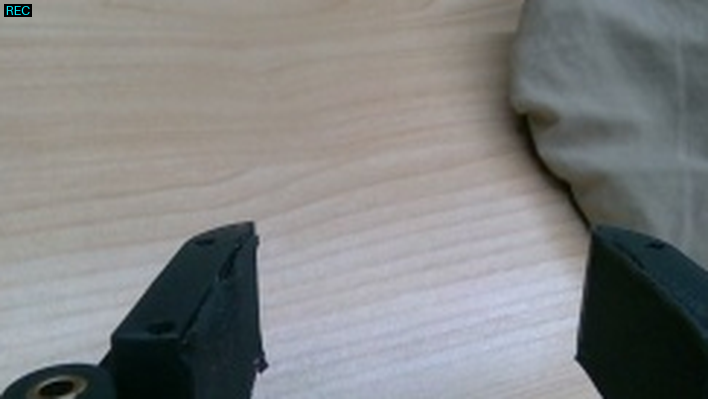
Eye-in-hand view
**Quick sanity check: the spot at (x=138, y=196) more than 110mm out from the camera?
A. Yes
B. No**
A.

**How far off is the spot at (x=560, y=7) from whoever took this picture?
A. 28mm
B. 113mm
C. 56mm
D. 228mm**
D.

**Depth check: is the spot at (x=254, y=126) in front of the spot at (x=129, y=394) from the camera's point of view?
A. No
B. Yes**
A.

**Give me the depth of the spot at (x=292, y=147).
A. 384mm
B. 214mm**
B.

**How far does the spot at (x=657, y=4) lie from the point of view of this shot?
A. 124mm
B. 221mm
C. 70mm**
B.

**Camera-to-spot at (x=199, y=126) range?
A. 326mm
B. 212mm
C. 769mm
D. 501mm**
B.

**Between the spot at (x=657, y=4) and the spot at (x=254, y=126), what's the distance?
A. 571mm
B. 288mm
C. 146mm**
C.

